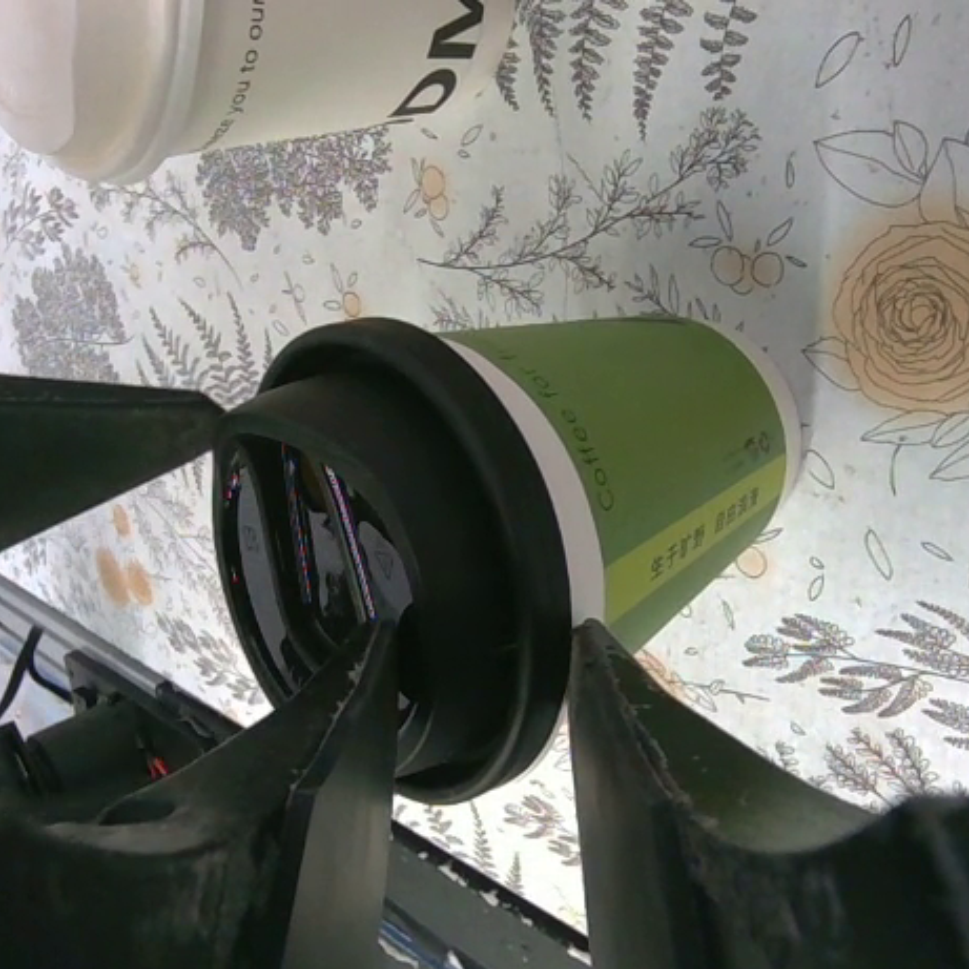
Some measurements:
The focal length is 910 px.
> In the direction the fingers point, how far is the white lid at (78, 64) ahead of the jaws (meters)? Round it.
Depth-wise, along the approach, the white lid at (78, 64) lies in front of the fingers by 0.09 metres.
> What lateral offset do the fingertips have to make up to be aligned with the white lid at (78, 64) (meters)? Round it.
The side offset from the fingertips to the white lid at (78, 64) works out to 0.08 metres to the left.
